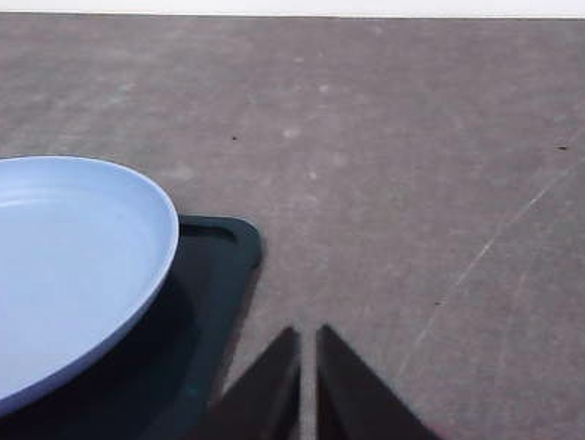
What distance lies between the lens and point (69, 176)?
1.269ft

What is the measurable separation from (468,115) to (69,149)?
0.290 m

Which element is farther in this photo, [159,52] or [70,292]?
[159,52]

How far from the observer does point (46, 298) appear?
1.067 ft

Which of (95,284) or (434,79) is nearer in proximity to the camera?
(95,284)

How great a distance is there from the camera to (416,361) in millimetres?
294

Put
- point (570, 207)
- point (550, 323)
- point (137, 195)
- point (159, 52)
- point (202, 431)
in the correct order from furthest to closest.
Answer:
point (159, 52) > point (570, 207) > point (137, 195) > point (550, 323) > point (202, 431)

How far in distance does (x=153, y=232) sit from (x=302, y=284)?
0.261 feet

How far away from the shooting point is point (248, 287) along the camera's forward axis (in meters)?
0.339

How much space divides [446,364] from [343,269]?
78mm

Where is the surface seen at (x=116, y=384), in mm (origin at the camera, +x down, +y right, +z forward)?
(67, -72, 283)

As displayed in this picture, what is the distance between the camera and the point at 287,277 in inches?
13.61

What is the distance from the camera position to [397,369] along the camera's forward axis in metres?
0.291

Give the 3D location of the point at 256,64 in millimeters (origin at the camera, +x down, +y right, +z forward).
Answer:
(-140, -33, 598)

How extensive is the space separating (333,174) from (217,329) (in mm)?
159

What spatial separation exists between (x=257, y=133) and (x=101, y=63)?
0.700 feet

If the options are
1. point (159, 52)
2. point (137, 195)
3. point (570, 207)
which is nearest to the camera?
point (137, 195)

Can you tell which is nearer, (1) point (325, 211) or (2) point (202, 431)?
(2) point (202, 431)

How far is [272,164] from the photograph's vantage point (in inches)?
17.52

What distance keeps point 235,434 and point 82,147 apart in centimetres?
42.0

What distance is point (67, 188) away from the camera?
1.266 feet

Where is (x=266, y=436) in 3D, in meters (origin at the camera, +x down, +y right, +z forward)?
(0.026, -0.003, 0.084)

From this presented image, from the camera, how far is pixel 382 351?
0.300 meters
